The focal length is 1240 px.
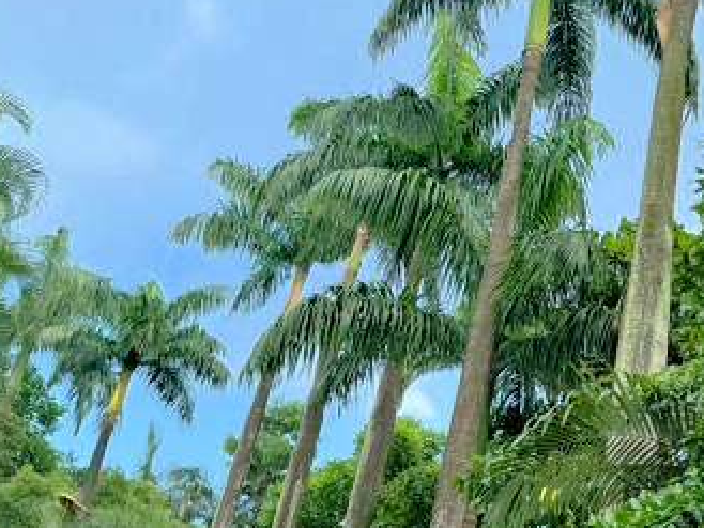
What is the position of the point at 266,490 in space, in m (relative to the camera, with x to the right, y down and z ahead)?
(-2.31, 6.37, 35.92)

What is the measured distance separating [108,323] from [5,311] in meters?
12.1

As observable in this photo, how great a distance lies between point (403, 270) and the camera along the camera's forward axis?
1579cm

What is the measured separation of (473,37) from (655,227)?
6758 millimetres

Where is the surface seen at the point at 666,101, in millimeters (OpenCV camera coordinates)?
(2667, -1381, 10213)

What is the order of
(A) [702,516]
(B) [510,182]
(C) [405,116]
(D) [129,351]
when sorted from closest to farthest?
(A) [702,516] → (B) [510,182] → (C) [405,116] → (D) [129,351]

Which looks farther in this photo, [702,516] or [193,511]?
[193,511]

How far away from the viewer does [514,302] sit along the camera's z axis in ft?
43.5

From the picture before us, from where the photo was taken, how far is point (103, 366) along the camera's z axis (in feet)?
108

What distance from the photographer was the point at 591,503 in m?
8.21

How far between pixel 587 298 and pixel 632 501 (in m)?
6.30

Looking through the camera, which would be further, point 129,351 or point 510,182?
point 129,351

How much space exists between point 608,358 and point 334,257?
766 centimetres

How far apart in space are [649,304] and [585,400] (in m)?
1.97

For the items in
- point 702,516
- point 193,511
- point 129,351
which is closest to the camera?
point 702,516

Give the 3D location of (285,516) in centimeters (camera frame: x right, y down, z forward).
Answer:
(-96, 382, 1934)

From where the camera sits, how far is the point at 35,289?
921 inches

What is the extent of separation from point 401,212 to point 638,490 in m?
6.71

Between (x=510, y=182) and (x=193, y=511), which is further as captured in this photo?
(x=193, y=511)

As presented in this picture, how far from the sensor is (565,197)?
47.3 ft

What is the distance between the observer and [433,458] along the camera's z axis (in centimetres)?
1838

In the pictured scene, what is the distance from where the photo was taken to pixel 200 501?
147ft

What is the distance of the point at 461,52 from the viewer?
16.3 meters
